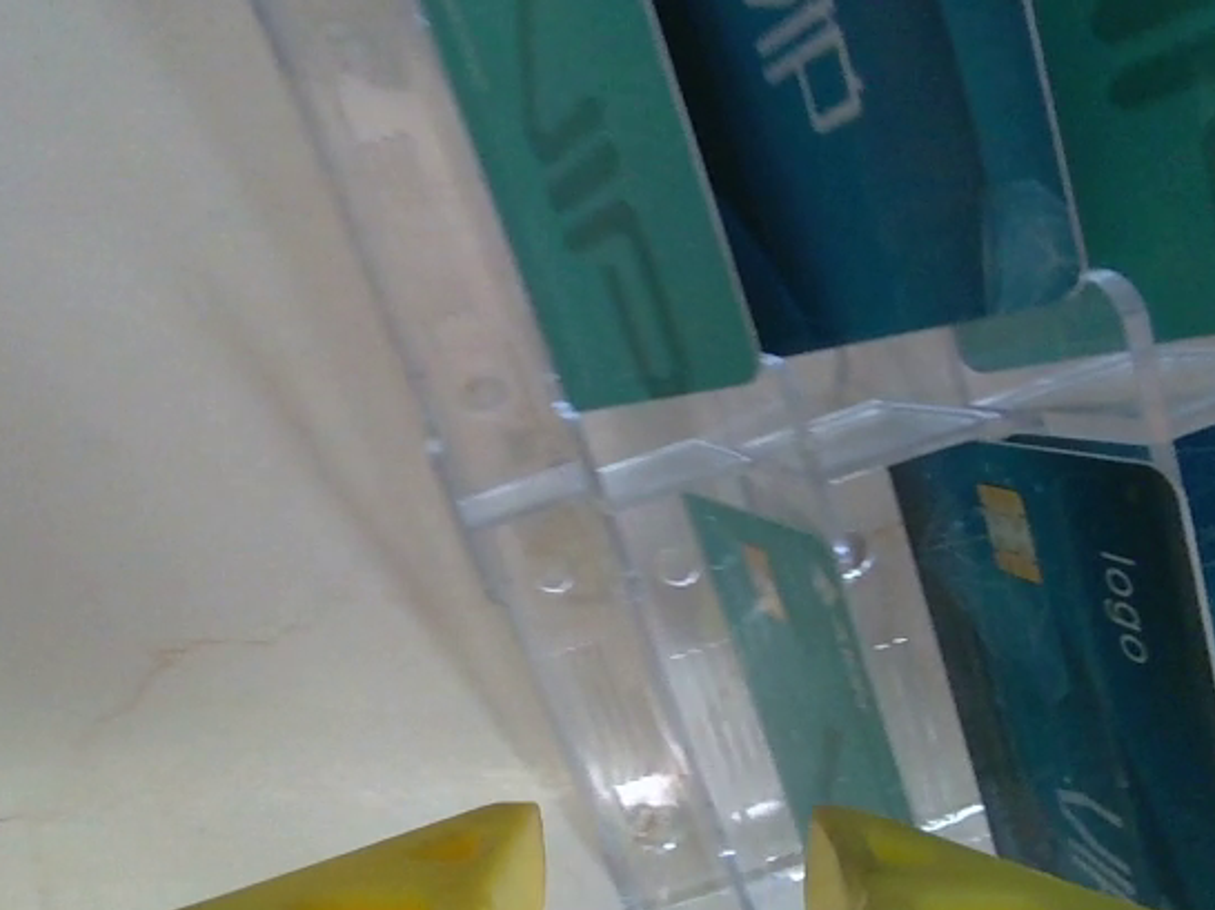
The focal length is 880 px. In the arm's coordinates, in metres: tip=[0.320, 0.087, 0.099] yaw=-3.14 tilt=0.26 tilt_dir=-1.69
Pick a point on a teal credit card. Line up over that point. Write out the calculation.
Teal credit card: pixel (564, 87)
Spot straight below the gripper: (663, 621)
Error right in the picture: about -0.014 m
Error up in the picture: about 0.083 m
Picture right, in the arm's axes = (cos(yaw), sin(yaw)) = (cos(-3.14), sin(-3.14)) = (-1.000, -0.002)
Picture up, in the arm's axes = (-sin(yaw), cos(yaw)) = (0.002, -1.000)
Move = error right * picture right + error up * picture up = -0.014 * (-1.000, -0.002) + 0.083 * (0.002, -1.000) = (0.014, -0.083) m
Target = tip + move = (0.320, 0.087) + (0.014, -0.083) = (0.334, 0.004) m
Length of the move = sqrt(0.014^2 + (-0.083)^2) = 0.084 m
Lined up before moving (within 0.02 m)? 0.084 >= 0.02, so no
